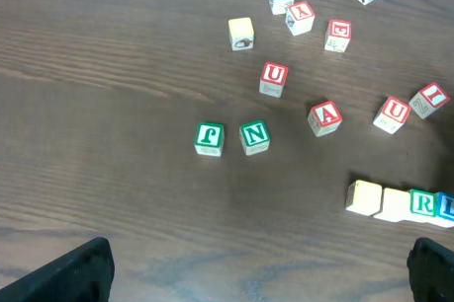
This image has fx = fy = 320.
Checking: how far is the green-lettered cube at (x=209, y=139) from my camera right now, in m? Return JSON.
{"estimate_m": 0.372}
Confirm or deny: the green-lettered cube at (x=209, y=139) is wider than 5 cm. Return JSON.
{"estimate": false}
